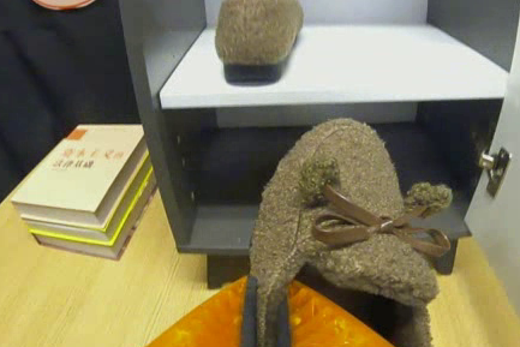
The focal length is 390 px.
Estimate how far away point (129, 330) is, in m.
0.39
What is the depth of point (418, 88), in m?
0.32
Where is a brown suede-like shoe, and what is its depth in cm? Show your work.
Location: (261, 9)
Edge pixels: (215, 34), (298, 34)
Size in pixels = 298 - 215 = 83 px
True size ≈ 7.0 cm
Depth = focal length · true size / size in pixels = 390 · 7.0 / 83 = 32.9 cm
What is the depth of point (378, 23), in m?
0.55
